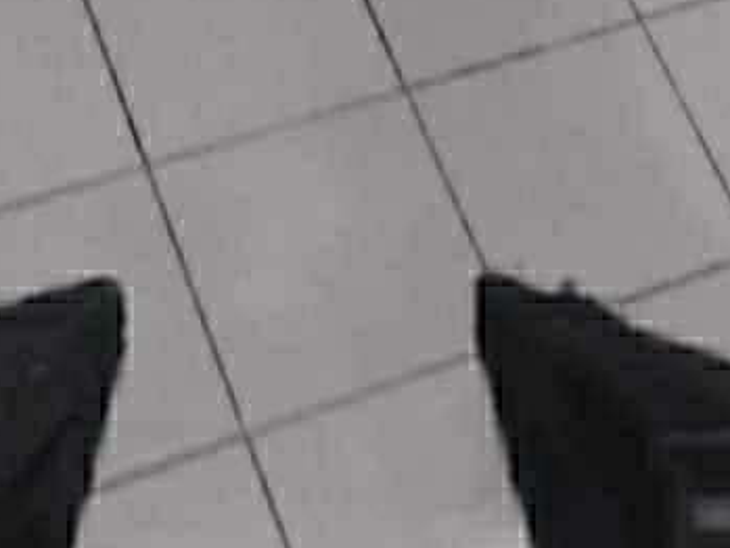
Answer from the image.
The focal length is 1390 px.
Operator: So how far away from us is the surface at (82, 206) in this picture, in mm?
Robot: 1276 mm.
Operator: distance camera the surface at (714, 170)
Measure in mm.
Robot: 1401 mm.
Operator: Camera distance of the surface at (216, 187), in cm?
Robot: 130.6 cm.
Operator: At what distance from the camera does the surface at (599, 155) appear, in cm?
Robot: 138.8 cm.
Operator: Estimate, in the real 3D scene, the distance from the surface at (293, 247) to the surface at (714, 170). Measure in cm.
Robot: 43.8 cm.
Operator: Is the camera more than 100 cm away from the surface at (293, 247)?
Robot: Yes.
